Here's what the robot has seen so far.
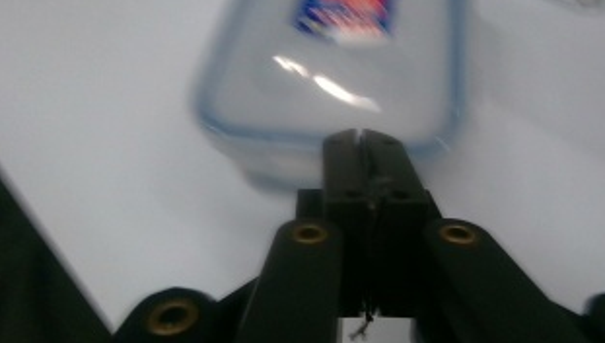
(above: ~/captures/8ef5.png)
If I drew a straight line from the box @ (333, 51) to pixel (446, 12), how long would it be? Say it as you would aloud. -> Four centimetres
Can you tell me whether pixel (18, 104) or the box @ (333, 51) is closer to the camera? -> The box @ (333, 51)
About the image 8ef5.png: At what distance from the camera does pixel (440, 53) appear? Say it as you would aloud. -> Fourteen centimetres
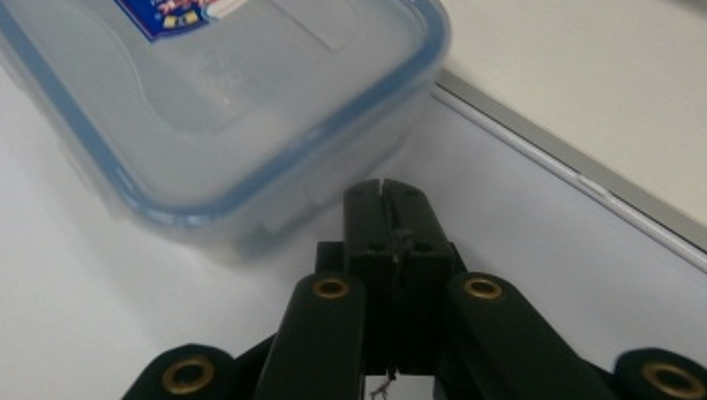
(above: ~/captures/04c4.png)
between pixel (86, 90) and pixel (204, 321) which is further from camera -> Pixel (204, 321)
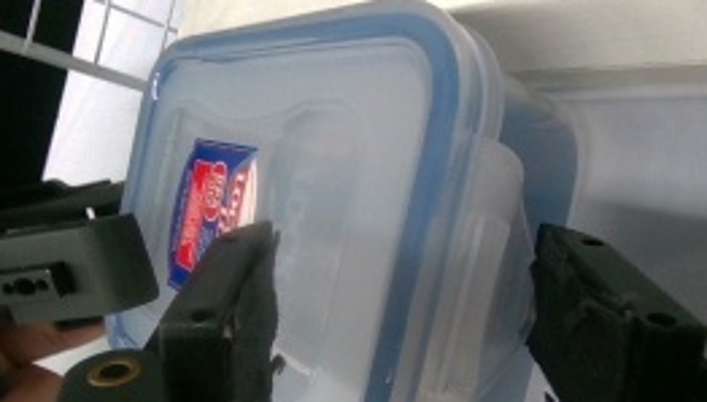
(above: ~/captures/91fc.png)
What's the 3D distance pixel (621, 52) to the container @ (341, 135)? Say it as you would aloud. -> Six centimetres
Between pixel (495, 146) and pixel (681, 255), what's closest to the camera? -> Pixel (495, 146)
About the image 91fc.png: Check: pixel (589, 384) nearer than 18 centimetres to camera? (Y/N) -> Y
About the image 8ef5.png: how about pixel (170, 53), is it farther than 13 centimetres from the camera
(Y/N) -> Y
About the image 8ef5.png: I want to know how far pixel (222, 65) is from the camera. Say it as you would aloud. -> Fifteen centimetres
